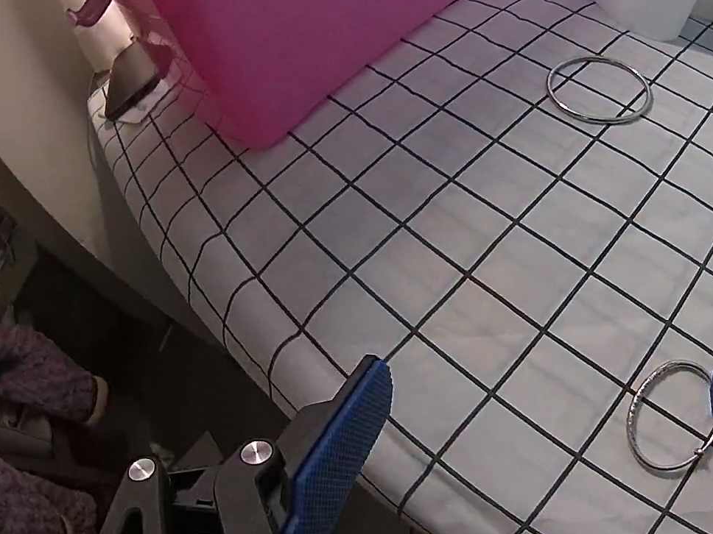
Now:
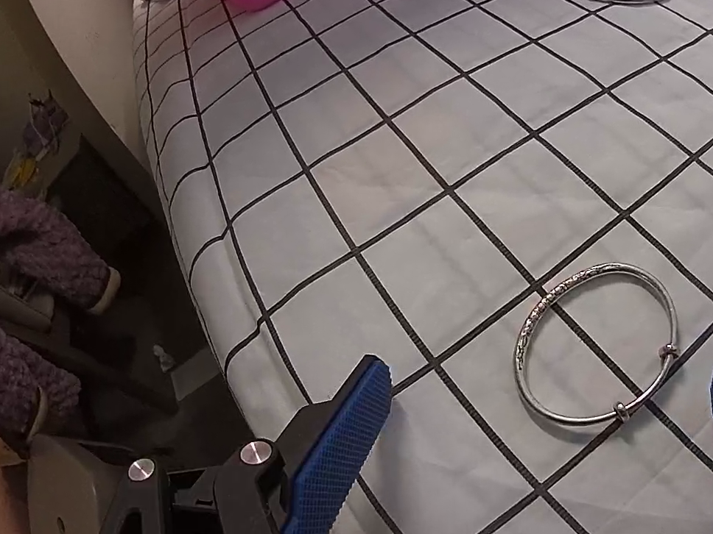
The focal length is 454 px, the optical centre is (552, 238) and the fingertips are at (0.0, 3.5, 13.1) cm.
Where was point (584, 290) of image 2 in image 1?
[657, 383]
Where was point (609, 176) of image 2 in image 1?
[652, 296]
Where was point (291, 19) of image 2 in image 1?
[313, 161]
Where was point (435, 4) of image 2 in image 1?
[456, 141]
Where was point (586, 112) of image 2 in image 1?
[623, 244]
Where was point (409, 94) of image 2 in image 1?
[476, 248]
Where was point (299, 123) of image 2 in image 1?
[386, 285]
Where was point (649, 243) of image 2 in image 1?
[689, 341]
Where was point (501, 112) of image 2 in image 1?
[559, 255]
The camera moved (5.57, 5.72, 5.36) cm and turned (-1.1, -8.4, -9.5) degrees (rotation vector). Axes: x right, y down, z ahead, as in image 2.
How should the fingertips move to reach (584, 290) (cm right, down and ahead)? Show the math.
Same point in image 1: (657, 383)
Lens distortion: small
Corrected for the turn = (657, 383) rotated by (1.1, 8.4, 9.5) degrees = (703, 401)
Parallax in x = 703 − 584 = 119 px
Pixels from centre = 703 − 552 = 151 px
Depth = (focal length × move right − pixels from centre × move ahead) / parallax = (454 × 5.57 − 151 × 5.36) / 119 = (2528.78 − 809.36) / 119 = 1719.42 / 119 = 14.4 cm
Right of the camera = (x − centre x) × depth / focal length = (584 − 552) × 14.4 / 454 = 1.0 cm
Down from the camera = (y − centre y) × depth / focal length = (290 − 238) × 14.4 / 454 = 1.6 cm
From the fingertips = (right, down, depth) − fingertips = (1.0, 1.6, 14.4) − (0.0, 3.5, 13.1) = (1.0, -1.9, 1.3) cm
Between the fingers? no
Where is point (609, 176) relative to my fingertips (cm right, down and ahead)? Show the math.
Same point in image 1: (652, 296)
Lens distortion: small
Corrected for the turn = (652, 296) rotated by (1.1, 8.4, 9.5) degrees = (713, 311)
Parallax in y = 311 − 176 = 135 px
Pixels from centre = 311 − 238 = 73 px
Depth = (focal length × move down − pixels from centre × move ahead) / parallax = (454 × 5.72 − 73 × 5.36) / 135 = (2596.88 − 391.28) / 135 = 2205.6 / 135 = 16.3 cm
Right of the camera = (x − centre x) × depth / focal length = (609 − 552) × 16.3 / 454 = 2.0 cm
Down from the camera = (y − centre y) × depth / focal length = (176 − 238) × 16.3 / 454 = -2.2 cm
From the fingertips = (right, down, depth) − fingertips = (2.0, -2.2, 16.3) − (0.0, 3.5, 13.1) = (2.0, -5.7, 3.2) cm
Between the fingers? no
